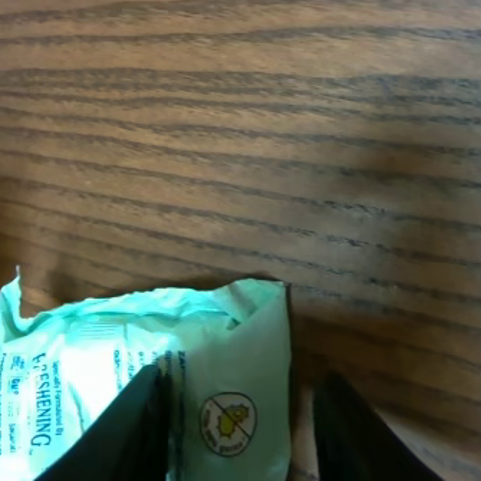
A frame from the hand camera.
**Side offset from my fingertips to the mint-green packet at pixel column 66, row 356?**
left 4.3 cm

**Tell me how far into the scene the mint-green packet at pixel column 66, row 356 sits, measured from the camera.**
10.5 cm

